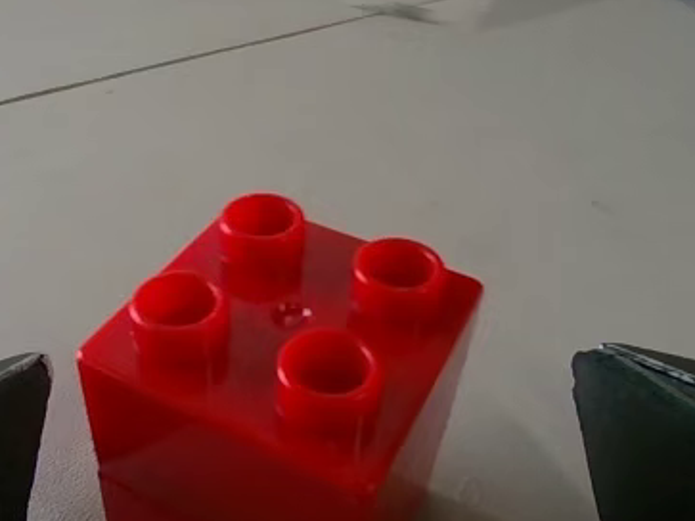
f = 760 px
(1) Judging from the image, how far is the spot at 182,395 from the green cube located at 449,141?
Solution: green cube not found
(2) Is a red cube visible?
Solution: yep
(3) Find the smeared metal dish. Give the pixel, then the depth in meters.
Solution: no smeared metal dish in view
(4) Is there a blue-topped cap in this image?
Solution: nope
